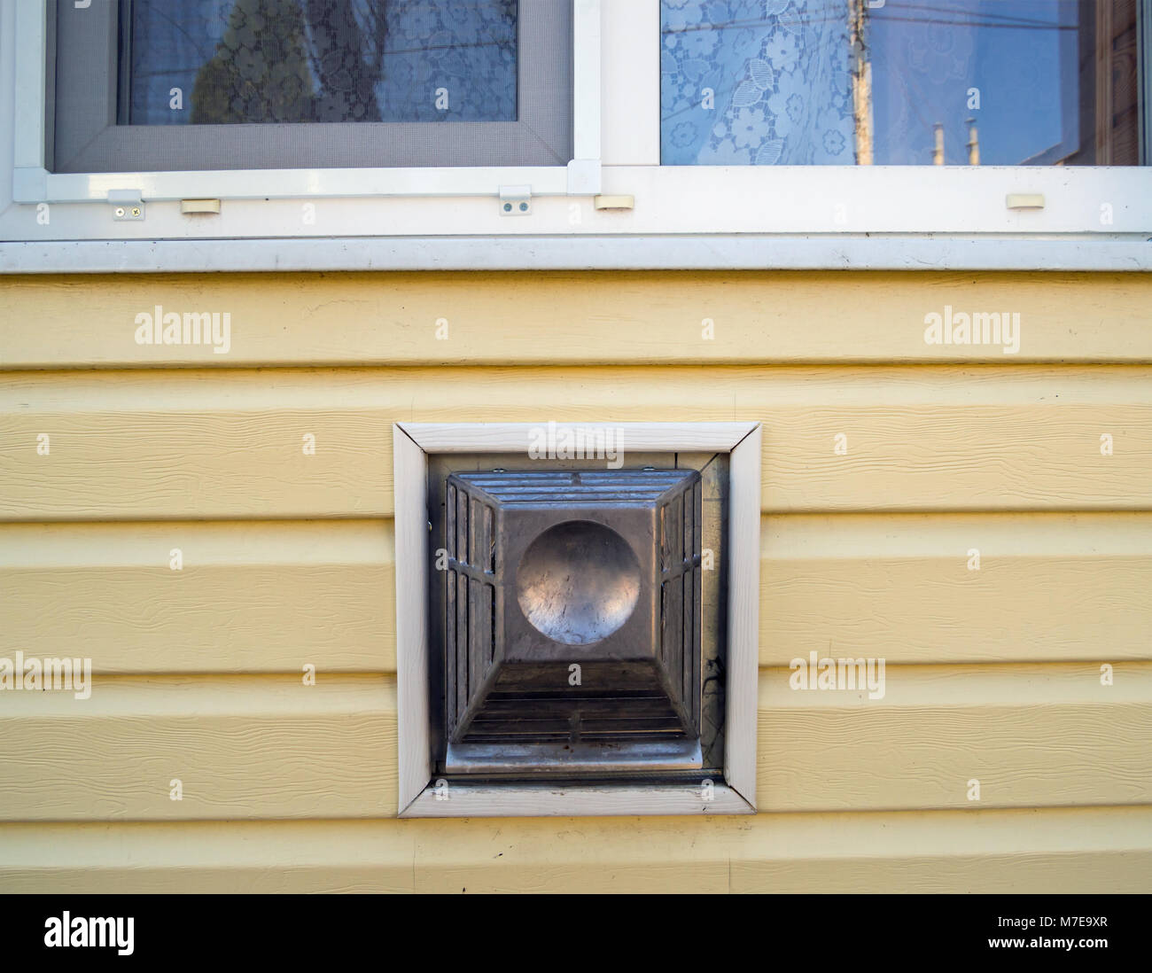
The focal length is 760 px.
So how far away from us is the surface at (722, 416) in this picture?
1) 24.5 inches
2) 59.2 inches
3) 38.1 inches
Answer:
1) 24.5 inches
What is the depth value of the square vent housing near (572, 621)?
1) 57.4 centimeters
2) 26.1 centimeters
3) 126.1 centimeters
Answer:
1) 57.4 centimeters
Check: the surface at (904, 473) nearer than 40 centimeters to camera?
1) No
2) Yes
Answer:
1) No
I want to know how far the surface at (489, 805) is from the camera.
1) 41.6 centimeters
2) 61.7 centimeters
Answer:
2) 61.7 centimeters
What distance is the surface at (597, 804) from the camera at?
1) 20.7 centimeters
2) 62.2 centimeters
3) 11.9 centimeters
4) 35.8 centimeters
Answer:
2) 62.2 centimeters
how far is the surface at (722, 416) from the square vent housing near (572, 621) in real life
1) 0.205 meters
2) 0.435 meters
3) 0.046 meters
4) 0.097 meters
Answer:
1) 0.205 meters
